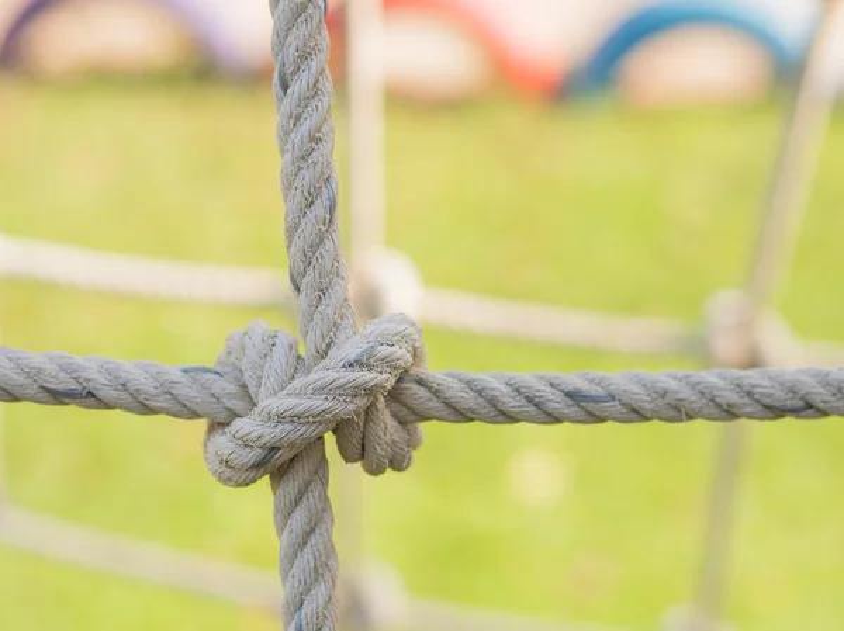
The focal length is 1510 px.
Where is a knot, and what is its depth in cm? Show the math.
Position in the image: (315, 399)
Edge pixels: (206, 436), (422, 366)
Size in the image = √((422 − 206)² + (436 − 366)²) = 227 px
Actual size ≈ 7.0 cm
Depth = focal length × actual size / size in the image = 1510 × 7.0 / 227 = 46.6 cm
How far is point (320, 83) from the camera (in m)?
0.488
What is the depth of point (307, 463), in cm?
48.0
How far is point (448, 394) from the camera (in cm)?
48.3
